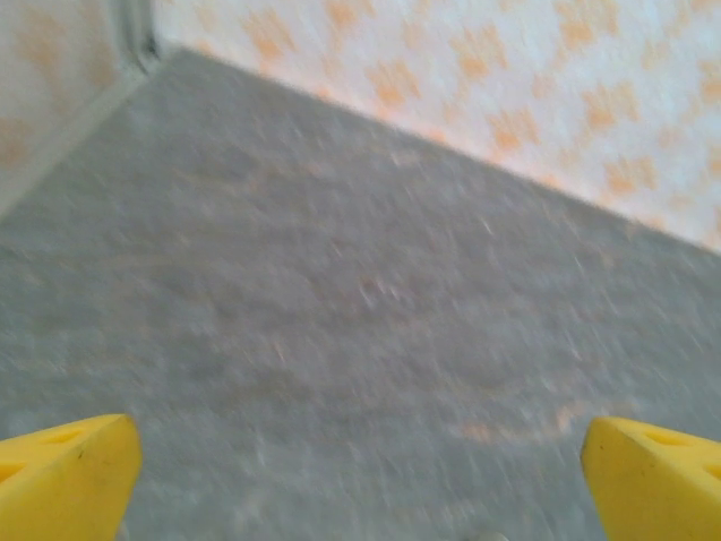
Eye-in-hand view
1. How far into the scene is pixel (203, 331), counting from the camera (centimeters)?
31.3 cm
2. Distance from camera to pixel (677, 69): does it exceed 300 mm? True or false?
true
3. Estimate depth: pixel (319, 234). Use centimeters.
38.8 cm
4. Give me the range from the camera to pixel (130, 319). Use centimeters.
30.4 cm
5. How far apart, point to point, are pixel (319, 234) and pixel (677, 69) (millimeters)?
363 mm
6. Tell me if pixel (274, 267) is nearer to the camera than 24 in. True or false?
true
